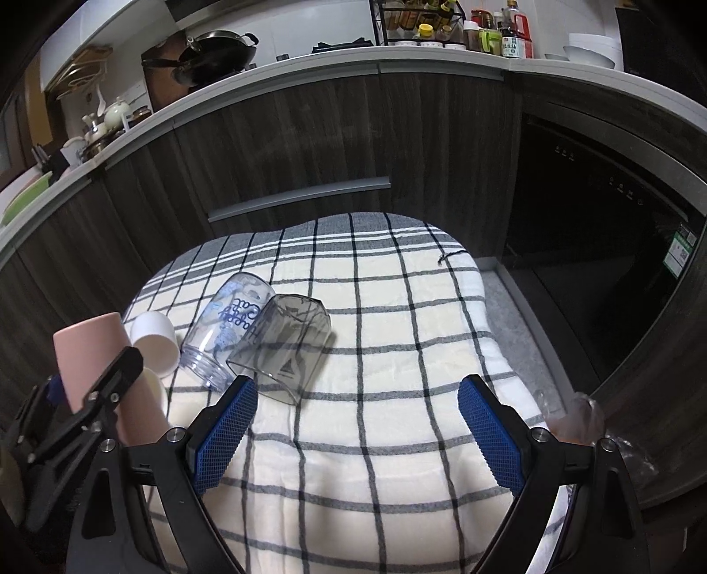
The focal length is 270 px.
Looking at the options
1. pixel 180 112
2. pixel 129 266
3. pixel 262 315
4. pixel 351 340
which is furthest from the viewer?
pixel 129 266

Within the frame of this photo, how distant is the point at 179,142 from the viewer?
568 mm

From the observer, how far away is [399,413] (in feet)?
0.723

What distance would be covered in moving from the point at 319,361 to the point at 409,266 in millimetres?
174

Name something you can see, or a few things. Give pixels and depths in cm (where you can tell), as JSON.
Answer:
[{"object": "pink cup", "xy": [91, 349]}, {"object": "clear printed glass", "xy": [230, 327]}, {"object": "smoky grey tumbler", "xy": [283, 349], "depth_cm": 21.8}, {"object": "dark appliance", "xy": [597, 221]}, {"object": "cloth", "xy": [376, 353], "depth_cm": 26.9}, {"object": "white cup", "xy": [155, 340], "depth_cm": 24.5}]

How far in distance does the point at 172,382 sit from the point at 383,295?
282 mm

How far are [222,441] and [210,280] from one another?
0.390m

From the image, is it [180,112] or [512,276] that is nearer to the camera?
[180,112]

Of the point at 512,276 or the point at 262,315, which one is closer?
the point at 262,315

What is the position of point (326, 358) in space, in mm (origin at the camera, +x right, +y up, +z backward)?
(-32, -56, -273)

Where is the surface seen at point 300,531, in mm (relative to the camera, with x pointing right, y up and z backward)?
(-45, -176, -152)

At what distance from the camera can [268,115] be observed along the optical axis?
569 mm

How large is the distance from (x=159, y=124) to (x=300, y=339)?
0.818 metres

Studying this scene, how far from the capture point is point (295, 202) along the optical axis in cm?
76.6

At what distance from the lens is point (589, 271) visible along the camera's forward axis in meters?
0.457

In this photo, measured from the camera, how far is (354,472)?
188mm

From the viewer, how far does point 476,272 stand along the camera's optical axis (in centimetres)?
33.2

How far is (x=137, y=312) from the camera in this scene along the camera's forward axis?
371mm
